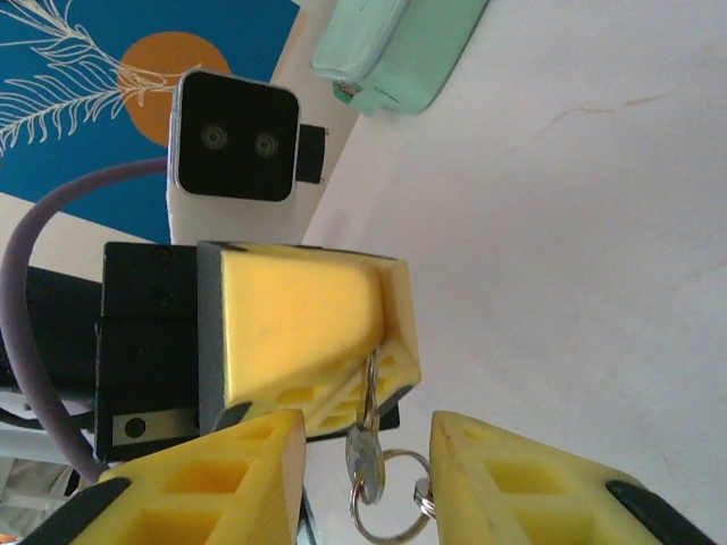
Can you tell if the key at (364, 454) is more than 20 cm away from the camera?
no
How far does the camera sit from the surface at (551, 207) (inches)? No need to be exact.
Close to 12 in.
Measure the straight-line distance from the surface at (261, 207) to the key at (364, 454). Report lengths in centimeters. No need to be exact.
roughly 10 cm
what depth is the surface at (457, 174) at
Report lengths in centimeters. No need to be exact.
I'd say 40 cm.
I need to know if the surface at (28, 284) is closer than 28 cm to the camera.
yes
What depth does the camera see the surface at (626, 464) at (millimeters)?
207 mm.
